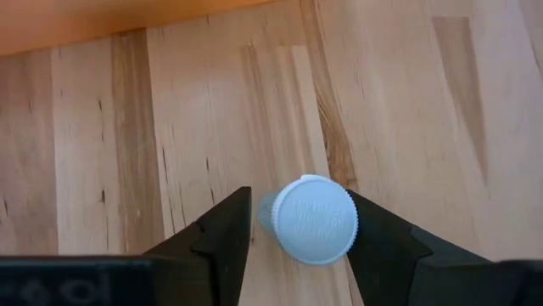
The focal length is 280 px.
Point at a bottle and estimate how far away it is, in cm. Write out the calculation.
Location: (311, 220)
Edge pixels: (286, 187), (344, 254)
Span in the image = sqrt((344 - 286)**2 + (254 - 187)**2) = 89 px
True span ~ 2.6 cm
Distance = focal length * true span / span in the image = 280 * 2.6 / 89 = 8.2 cm
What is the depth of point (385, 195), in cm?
15.9
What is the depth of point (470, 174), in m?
0.17
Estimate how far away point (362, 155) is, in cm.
16.0
